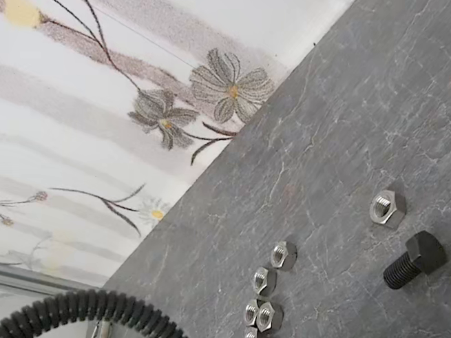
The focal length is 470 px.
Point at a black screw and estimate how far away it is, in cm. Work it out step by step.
Position in the image: (424, 252)
Edges: (383, 273), (440, 244)
Apparent size = sqrt((440 - 383)**2 + (273 - 244)**2) = 64 px
Physical size ~ 4.2 cm
Depth = focal length * physical size / apparent size = 470 * 4.2 / 64 = 30.8 cm
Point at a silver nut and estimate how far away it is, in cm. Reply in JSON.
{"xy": [387, 209], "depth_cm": 34.3}
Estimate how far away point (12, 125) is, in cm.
64.3
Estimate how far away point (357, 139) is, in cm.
40.4
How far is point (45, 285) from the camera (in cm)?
94.0
